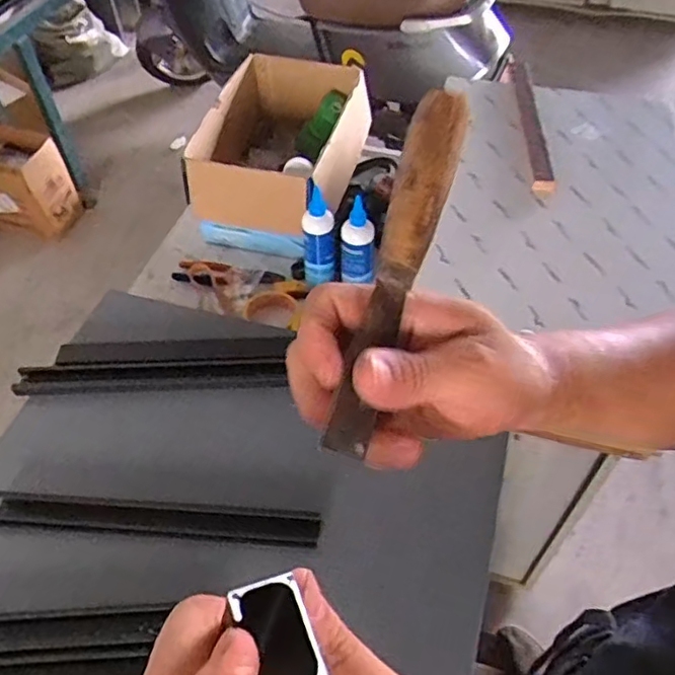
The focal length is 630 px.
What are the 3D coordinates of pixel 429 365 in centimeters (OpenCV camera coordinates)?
(3.5, 1.1, 24.3)

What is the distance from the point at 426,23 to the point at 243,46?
0.660 meters

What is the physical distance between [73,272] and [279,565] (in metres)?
1.432

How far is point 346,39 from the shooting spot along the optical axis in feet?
6.773

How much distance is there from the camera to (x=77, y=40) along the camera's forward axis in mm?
2370

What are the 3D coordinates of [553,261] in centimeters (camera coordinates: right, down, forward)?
(27.7, -9.7, 80.4)

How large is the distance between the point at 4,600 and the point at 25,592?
0.071ft

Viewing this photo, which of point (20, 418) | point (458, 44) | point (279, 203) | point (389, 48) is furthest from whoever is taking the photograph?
point (458, 44)

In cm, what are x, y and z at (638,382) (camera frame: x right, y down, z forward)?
(17.3, 2.6, 36.1)

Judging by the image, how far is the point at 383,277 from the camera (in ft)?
0.821

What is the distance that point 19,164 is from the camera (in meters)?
1.788

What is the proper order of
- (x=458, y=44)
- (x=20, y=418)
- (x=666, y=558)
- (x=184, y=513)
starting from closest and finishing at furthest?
(x=184, y=513) → (x=20, y=418) → (x=666, y=558) → (x=458, y=44)

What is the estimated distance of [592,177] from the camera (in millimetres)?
944

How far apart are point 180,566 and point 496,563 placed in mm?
843

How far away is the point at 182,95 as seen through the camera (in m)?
2.446

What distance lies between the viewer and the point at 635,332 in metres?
0.370

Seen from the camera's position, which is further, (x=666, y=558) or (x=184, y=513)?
(x=666, y=558)

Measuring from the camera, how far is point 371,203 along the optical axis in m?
1.170

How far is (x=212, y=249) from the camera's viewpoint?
107.0 cm

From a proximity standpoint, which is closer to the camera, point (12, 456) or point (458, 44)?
point (12, 456)

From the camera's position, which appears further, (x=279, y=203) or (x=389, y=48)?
(x=389, y=48)

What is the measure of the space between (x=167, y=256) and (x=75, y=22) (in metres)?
1.796

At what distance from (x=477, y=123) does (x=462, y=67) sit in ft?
4.968
